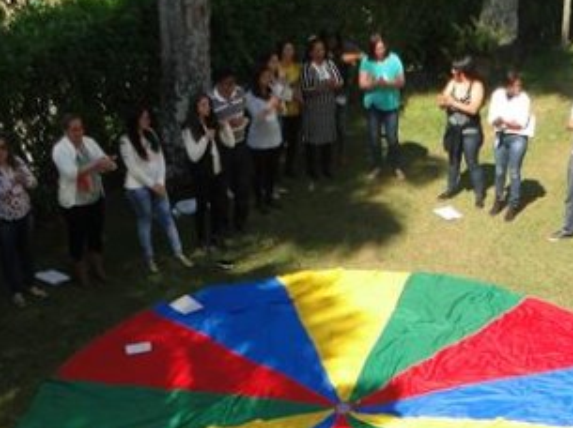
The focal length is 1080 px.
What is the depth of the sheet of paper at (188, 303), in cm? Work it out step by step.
Endpoints: (168, 304), (203, 307)
Real size: about 34.7 cm
Size in the image = sqrt((203 - 168)^2 + (307 - 304)^2) = 35 px
Distance = focal length * real size / size in the image = 1080 * 34.7 / 35 = 1070.7 cm
